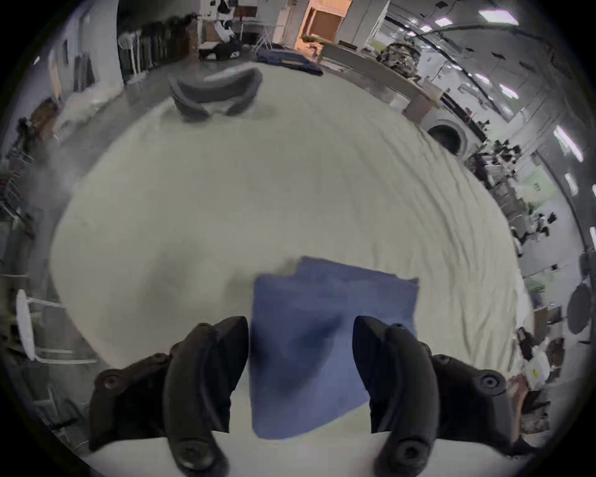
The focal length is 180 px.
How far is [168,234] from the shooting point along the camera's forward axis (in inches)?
7.43

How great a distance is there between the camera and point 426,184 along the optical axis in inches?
15.67

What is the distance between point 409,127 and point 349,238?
71.7cm

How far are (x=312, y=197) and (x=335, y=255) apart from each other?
0.093 m

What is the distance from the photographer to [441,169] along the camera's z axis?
0.498 meters

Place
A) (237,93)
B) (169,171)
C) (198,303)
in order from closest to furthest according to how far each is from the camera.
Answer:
(198,303) → (169,171) → (237,93)

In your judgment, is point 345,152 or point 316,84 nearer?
point 345,152

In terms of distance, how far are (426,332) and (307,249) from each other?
0.271 m

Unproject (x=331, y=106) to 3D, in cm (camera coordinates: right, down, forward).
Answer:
(9.3, -37.5, 40.6)

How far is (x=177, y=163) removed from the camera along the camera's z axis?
22.3 cm

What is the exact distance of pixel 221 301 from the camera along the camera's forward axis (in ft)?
0.600

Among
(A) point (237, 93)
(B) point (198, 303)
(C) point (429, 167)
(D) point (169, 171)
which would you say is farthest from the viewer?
(C) point (429, 167)

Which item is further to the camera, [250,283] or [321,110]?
[321,110]

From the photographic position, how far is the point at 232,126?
0.276 metres

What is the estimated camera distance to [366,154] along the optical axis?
1.154 ft

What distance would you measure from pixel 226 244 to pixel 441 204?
1.761 ft

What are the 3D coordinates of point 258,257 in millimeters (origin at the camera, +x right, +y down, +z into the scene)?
(-48, 23, 212)

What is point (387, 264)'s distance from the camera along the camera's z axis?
10.27 inches

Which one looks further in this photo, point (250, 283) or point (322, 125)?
point (322, 125)

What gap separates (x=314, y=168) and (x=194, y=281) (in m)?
0.252

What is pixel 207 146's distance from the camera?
9.72 inches

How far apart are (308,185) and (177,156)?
0.736 feet

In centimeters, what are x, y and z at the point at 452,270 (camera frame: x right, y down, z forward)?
(36.1, 7.5, 30.9)
